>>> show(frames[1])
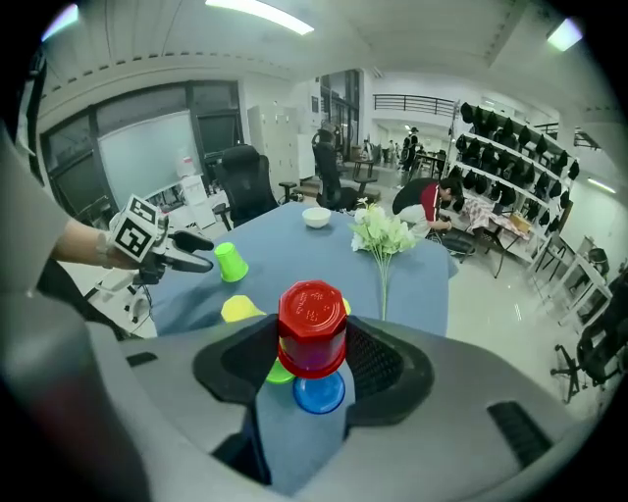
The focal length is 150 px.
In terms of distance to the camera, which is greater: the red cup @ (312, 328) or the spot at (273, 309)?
spot at (273, 309)
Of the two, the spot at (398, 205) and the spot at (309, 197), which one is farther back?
spot at (309, 197)
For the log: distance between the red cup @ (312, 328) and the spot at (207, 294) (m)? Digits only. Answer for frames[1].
0.34
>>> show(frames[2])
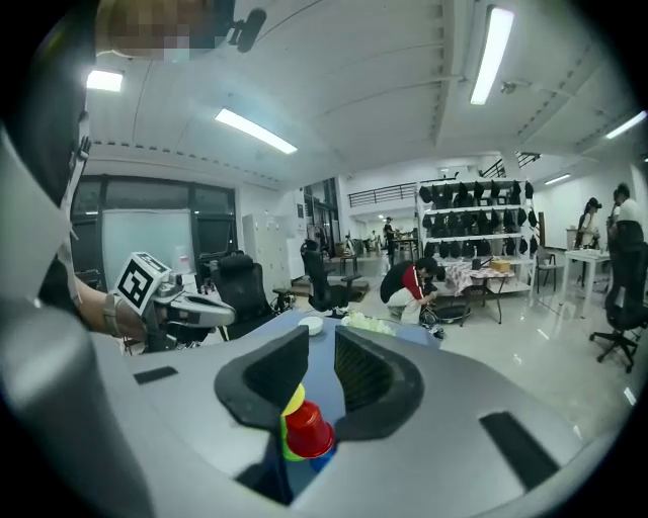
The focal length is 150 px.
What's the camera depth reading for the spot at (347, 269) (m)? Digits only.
4.00
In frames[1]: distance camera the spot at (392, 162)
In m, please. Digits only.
3.93
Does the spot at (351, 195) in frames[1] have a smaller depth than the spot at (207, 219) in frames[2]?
Yep
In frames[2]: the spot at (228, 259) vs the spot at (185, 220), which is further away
spot at (185, 220)
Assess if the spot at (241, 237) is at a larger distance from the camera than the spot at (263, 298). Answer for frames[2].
Yep
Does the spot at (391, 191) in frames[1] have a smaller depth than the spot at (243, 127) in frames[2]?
Nope
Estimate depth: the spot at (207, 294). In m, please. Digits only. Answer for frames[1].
0.30
